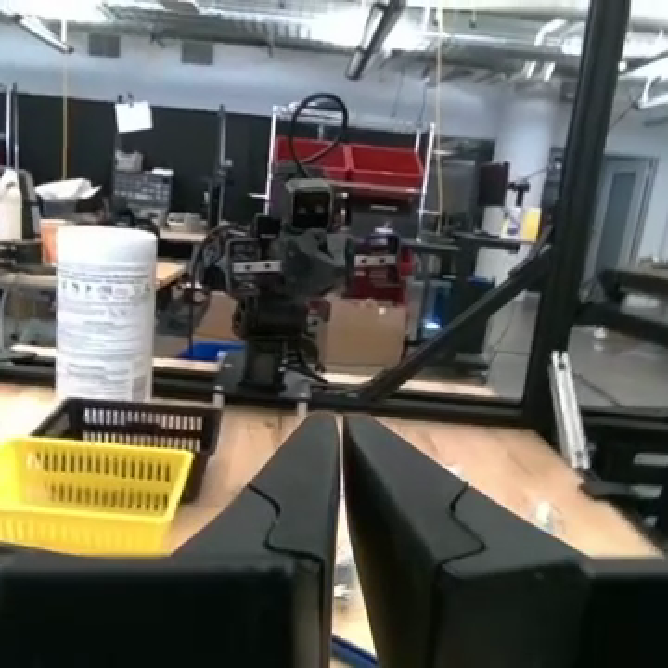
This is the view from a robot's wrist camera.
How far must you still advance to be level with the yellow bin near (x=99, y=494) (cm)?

31.0 centimeters

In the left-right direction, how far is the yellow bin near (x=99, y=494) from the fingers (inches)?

left by 6.3 inches

